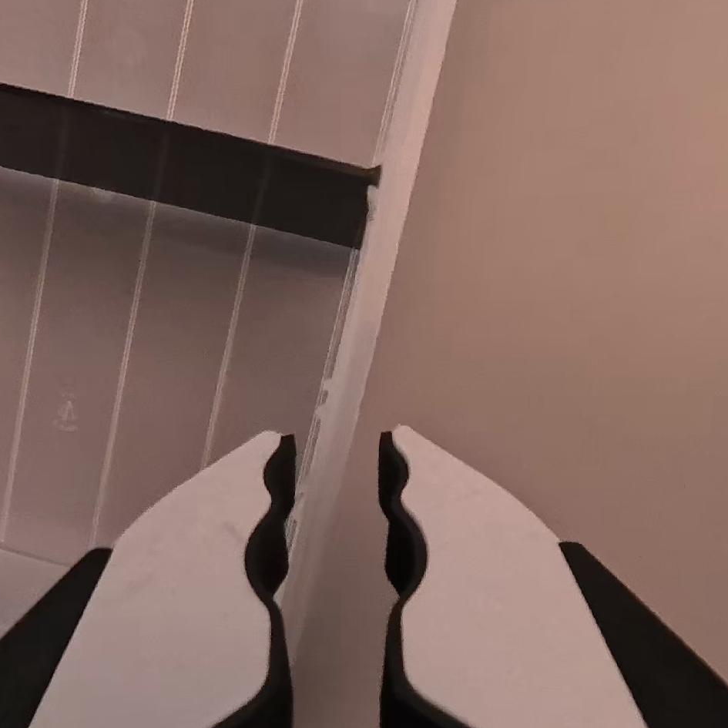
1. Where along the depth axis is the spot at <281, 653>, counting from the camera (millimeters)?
71 mm.
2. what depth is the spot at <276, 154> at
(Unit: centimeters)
14.3 cm.
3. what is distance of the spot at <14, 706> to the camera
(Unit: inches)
2.5 in.
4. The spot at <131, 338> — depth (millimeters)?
215 mm.
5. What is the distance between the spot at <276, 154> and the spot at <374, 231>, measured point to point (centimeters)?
2.6 cm.
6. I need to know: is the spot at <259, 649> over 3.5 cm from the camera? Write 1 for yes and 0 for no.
1
